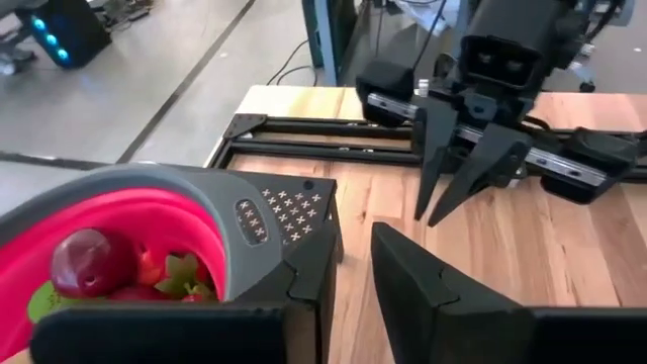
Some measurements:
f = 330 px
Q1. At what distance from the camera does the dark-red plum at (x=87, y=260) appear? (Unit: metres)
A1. Close to 0.195 m.

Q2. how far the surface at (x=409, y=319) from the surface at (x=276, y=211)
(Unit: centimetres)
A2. roughly 21.8 cm

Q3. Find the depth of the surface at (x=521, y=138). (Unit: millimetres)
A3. It's 206 mm away.

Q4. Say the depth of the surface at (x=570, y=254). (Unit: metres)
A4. Roughly 0.364 m from the viewpoint.

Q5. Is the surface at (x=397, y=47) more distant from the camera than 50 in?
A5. Yes.

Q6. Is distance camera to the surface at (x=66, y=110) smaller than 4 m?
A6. Yes.

